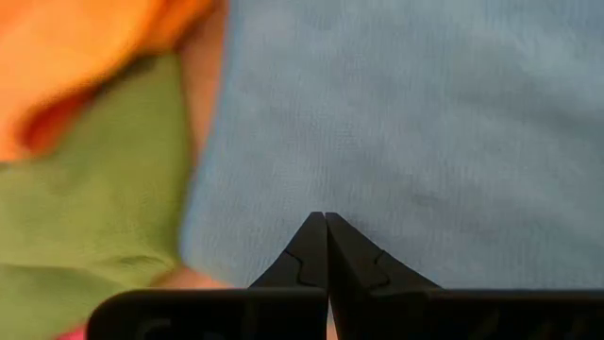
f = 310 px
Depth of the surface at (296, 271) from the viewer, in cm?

6.5

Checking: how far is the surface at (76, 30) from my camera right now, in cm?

14.3

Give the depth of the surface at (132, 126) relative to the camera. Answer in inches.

5.6

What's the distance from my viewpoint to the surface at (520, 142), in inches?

3.7

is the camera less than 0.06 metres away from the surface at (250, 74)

No

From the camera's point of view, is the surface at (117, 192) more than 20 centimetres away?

No

